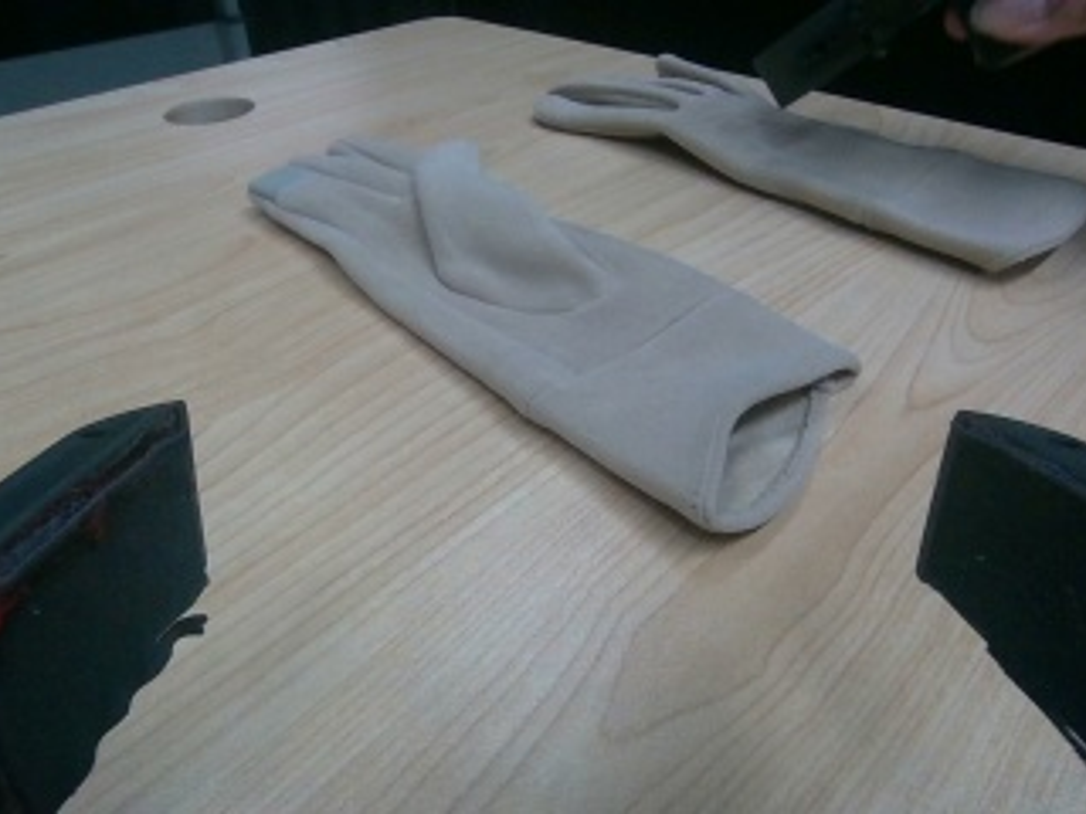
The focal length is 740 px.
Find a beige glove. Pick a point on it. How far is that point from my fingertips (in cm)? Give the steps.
Where the fingertips would meet: pixel (555, 456), depth ≈ 11.4 cm
Beige glove: pixel (989, 211), depth ≈ 27.3 cm
Forward = object depth − fingertip depth = 27.3 − 11.4 = 15.9 cm
Right of the fingertips ≈ 17.6 cm
Down from the fingertips ≈ -8.1 cm
Total distance = √(forward² + right² + down²) = √(15.9² + 17.6² + (-8.1)²) = 25.1 cm
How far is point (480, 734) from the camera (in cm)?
13.1
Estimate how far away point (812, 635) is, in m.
0.15
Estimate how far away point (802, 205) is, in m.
0.30
